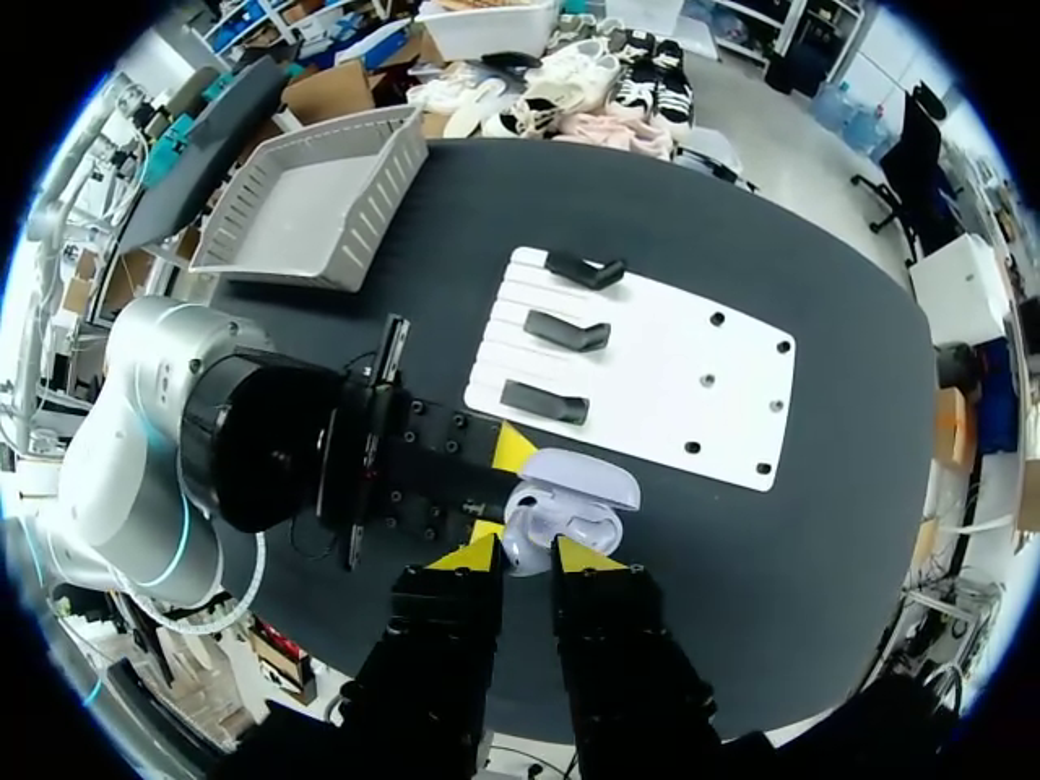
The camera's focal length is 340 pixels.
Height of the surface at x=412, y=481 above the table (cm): 14.8
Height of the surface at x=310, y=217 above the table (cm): 0.0
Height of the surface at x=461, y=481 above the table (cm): 14.8
